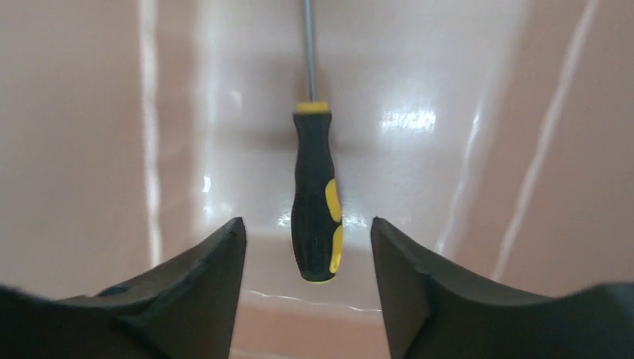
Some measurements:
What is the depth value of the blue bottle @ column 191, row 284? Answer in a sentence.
I don't see the blue bottle anywhere in the frame.
At what distance from the camera does the spot at column 217, row 238 appear? Answer in a sentence.
It's about 0.119 meters away.
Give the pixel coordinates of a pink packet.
I can't tell, because I don't see any pink packet.
At which pixel can you see the bin, and how far away, in metres?
column 68, row 148, 0.224 meters
